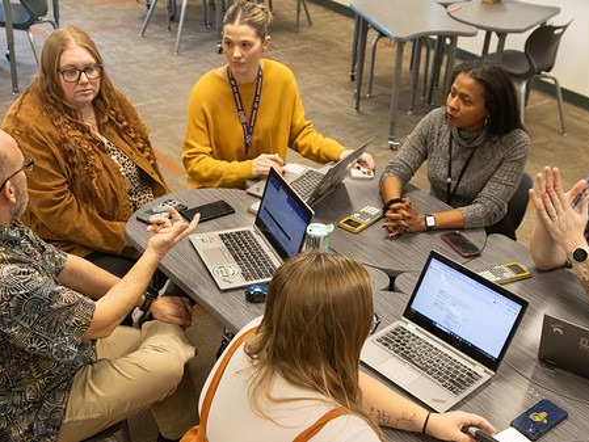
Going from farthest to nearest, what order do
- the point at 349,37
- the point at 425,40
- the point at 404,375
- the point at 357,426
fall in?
the point at 349,37, the point at 425,40, the point at 404,375, the point at 357,426

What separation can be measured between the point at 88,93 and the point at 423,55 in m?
4.66

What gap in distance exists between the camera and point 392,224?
2.80m

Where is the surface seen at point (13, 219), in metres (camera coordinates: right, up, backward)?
(-0.84, 0.00, -2.26)

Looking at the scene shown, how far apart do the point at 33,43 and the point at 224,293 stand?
13.9 feet

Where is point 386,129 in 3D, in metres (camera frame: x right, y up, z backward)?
(0.70, 0.70, -5.66)

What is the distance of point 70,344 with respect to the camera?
213cm

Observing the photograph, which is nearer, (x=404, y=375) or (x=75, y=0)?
(x=404, y=375)

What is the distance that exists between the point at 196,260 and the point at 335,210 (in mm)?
619

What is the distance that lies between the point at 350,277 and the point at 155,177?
170 cm

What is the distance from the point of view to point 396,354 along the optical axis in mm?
2190

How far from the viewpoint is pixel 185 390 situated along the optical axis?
108 inches

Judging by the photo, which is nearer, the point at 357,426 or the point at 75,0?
the point at 357,426

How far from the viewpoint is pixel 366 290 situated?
5.46 feet

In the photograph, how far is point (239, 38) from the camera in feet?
10.3

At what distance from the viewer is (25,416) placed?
2202 millimetres

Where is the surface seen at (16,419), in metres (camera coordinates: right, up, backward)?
(-0.80, -0.57, -2.19)

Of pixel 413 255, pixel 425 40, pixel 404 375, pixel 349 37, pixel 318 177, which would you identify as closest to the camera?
pixel 404 375

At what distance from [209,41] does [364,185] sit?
180 inches

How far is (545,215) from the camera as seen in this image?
2457mm

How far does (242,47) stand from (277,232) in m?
0.94

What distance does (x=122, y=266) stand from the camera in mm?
3059

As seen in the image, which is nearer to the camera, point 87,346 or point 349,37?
point 87,346
